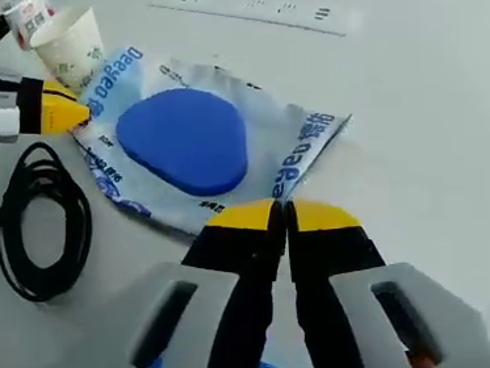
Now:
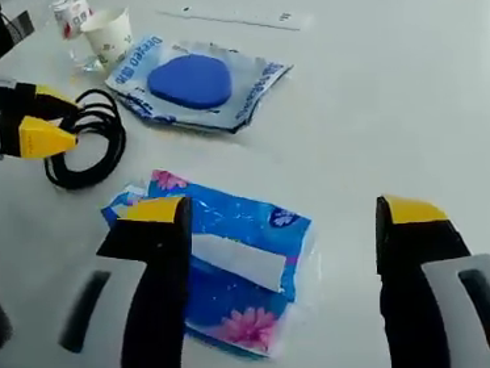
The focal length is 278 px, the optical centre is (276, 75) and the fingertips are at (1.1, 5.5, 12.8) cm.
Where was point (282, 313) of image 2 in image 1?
out of view
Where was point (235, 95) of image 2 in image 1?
[253, 174]
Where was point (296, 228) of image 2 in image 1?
out of view
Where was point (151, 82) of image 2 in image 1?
[121, 131]
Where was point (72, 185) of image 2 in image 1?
[31, 295]
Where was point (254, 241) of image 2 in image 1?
out of view
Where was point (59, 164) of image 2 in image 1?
[16, 249]
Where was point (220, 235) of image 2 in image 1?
out of view
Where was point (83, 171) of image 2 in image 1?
[43, 269]
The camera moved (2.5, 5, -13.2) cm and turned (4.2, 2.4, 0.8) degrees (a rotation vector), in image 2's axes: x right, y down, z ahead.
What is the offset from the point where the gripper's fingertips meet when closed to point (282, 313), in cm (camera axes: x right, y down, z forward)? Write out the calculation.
Same point in image 1: out of view, so can't triangulate
Estimated depth ≈ 10.4 cm
Right of the camera ≈ 0.3 cm
Down from the camera ≈ 12.3 cm
From the fingertips = (right, down, depth) - fingertips = (0.3, 12.3, 10.4) - (1.1, 5.5, 12.8) = (-0.8, 6.8, -2.4) cm
Between the fingers? no
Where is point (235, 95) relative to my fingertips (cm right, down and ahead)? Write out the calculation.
Same point in image 1: (253, 174)
Lens distortion: small
Without the rotation = (253, 174) rotated by (-4.2, -2.4, -0.8) degrees = (242, 199)
Shift in y = 199 - 95 = 104 px
Pixels from centre = 199 - 75 = 124 px
Depth = (focal length · move down - pixels from centre · move ahead) / shift = (278 · 5 - 124 · (-13.2)) / 104 = (1390 - (-1636.8)) / 104 = 3026.8 / 104 = 29.1 cm
Right of the camera = (x - centre x) · depth / focal length = (235 - 276) · 29.1 / 278 = -4.3 cm
Down from the camera = (y - centre y) · depth / focal length = (95 - 75) · 29.1 / 278 = 2.1 cm
From the fingertips = (right, down, depth) - fingertips = (-4.3, 2.1, 29.1) - (1.1, 5.5, 12.8) = (-5.4, -3.4, 16.3) cm
Between the fingers? no
